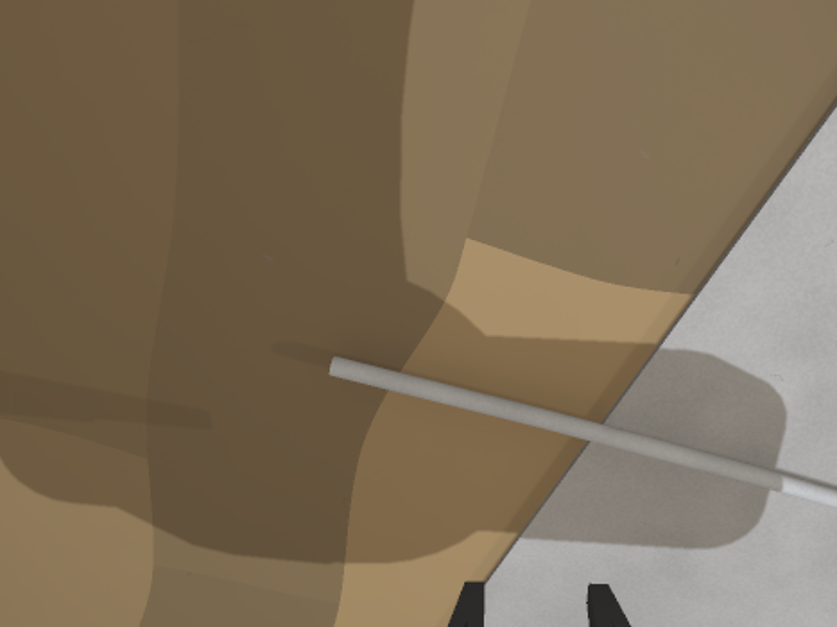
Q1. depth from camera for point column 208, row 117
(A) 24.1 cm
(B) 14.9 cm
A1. (B)

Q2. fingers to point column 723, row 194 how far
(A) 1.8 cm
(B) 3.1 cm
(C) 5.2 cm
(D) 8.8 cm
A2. (D)

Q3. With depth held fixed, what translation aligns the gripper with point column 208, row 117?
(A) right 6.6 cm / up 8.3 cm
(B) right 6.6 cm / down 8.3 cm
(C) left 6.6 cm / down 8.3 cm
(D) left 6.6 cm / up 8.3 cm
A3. (D)

